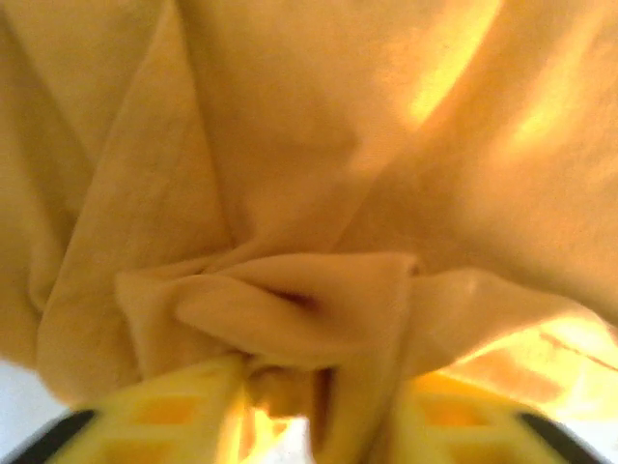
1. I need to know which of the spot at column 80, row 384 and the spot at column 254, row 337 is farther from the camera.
My answer is the spot at column 80, row 384.
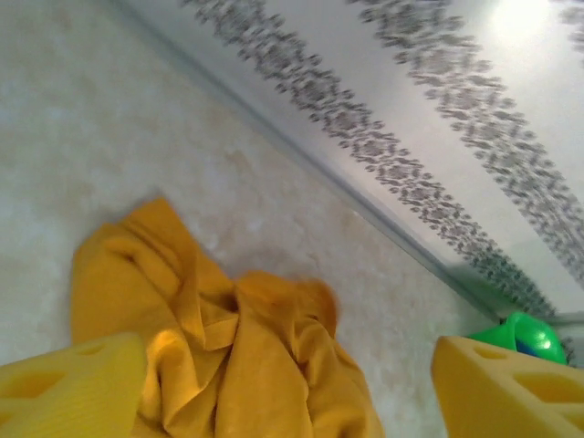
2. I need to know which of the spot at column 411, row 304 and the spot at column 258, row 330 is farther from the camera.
My answer is the spot at column 411, row 304.
